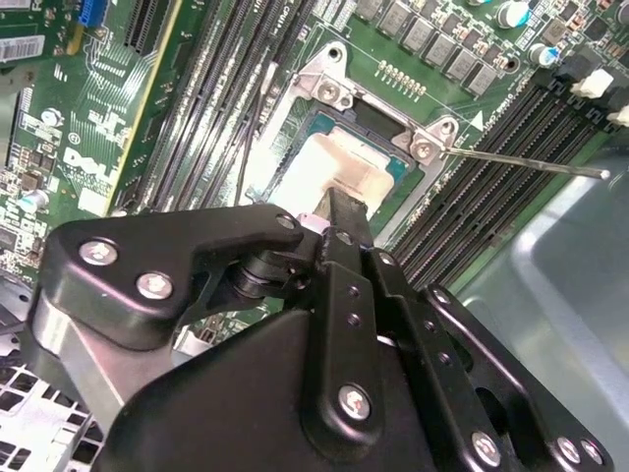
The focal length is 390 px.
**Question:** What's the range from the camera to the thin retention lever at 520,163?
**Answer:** 16.7 centimeters

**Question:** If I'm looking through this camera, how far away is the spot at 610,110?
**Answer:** 14.5 centimeters

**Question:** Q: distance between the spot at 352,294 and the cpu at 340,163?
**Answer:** 8.5 centimeters

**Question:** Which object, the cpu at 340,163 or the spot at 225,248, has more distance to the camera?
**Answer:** the cpu at 340,163

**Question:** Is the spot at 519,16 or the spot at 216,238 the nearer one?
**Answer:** the spot at 216,238

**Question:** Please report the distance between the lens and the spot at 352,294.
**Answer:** 9.3 centimeters

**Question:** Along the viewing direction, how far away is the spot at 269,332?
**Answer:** 7.7 centimeters

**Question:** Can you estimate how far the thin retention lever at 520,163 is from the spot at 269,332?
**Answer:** 14.2 centimeters

